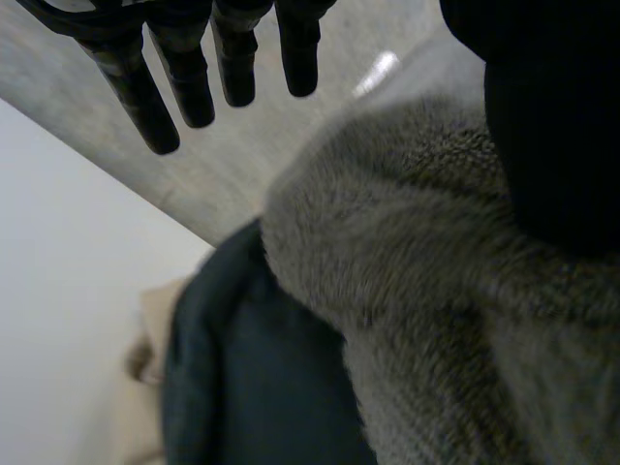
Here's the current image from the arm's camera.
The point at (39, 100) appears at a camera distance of 18.0 inches.
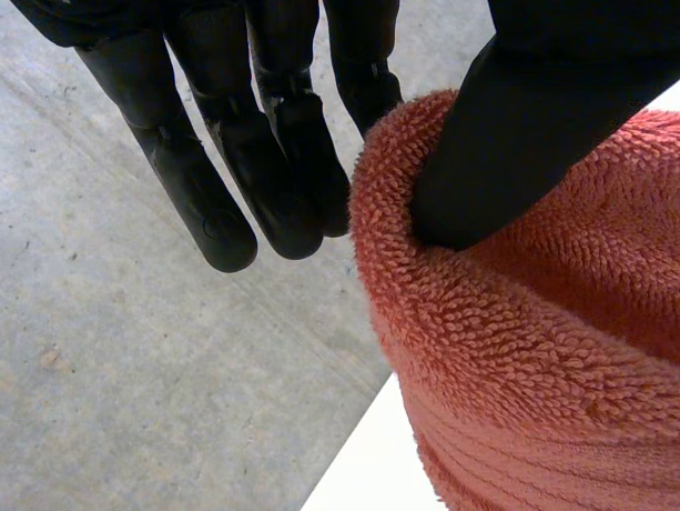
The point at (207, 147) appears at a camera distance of 29.0 inches.
